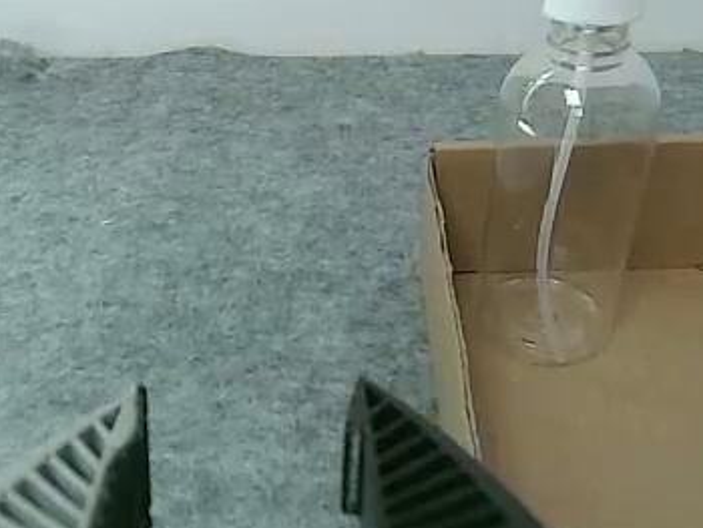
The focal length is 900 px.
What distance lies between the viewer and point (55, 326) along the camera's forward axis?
0.352 m

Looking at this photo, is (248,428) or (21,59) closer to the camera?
(248,428)

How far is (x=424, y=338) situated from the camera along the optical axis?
345 mm

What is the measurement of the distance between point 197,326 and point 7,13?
33.8cm

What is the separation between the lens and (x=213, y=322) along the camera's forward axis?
13.89 inches

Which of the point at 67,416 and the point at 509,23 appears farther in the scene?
the point at 509,23

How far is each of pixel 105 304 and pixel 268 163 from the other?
0.424 feet

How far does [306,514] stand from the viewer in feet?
0.897

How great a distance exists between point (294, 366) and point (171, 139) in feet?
0.636

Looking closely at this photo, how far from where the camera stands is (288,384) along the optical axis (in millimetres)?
323

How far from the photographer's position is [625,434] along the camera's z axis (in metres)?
0.310

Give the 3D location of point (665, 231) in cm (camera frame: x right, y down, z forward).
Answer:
(12.1, -1.3, 36.9)

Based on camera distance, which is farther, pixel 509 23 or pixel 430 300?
pixel 509 23

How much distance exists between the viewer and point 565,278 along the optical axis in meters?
0.318

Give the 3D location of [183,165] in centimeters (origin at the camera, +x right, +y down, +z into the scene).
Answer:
(-8.5, -5.0, 45.5)

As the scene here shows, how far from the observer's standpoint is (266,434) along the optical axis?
0.302 m

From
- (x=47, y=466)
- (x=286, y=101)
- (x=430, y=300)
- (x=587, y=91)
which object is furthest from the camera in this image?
(x=286, y=101)

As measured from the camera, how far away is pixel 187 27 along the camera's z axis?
57.5cm

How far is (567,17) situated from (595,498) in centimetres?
14.6

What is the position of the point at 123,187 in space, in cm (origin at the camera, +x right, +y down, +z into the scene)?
(-11.3, -3.8, 43.8)

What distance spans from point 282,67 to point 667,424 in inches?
12.88

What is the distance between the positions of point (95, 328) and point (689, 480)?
0.216 m

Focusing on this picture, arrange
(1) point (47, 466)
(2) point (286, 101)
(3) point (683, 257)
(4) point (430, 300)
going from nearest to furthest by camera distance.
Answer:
(1) point (47, 466), (4) point (430, 300), (3) point (683, 257), (2) point (286, 101)
